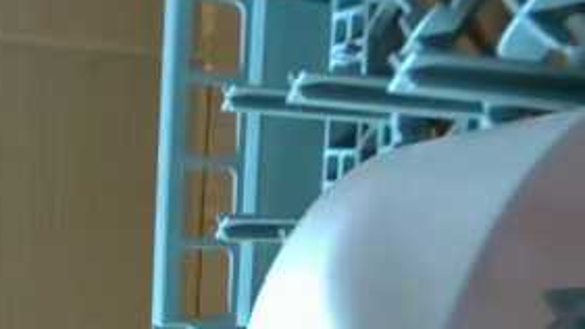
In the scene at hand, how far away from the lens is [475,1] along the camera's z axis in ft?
0.918

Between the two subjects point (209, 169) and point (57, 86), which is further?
point (57, 86)

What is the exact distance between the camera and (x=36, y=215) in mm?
468

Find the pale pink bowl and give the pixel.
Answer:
[481,305]

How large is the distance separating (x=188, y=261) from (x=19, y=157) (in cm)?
20.5

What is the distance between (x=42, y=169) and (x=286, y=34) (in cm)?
22.9

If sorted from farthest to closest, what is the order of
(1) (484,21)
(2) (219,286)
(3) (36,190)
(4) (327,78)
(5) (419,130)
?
(3) (36,190)
(2) (219,286)
(5) (419,130)
(1) (484,21)
(4) (327,78)

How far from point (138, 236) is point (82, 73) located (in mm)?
129

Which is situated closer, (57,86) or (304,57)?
(304,57)

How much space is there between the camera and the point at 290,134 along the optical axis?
341 millimetres

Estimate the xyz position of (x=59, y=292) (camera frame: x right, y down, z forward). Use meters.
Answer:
(-0.173, 0.095, 0.478)

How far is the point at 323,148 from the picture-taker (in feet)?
1.146

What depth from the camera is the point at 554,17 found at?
23.9 cm

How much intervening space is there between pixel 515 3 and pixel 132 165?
1.073ft

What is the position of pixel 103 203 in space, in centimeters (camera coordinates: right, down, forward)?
(-14.2, 2.9, 49.2)

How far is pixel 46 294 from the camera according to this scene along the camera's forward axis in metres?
0.473

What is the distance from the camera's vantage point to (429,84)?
18.5 cm

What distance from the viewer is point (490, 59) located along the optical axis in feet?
0.644
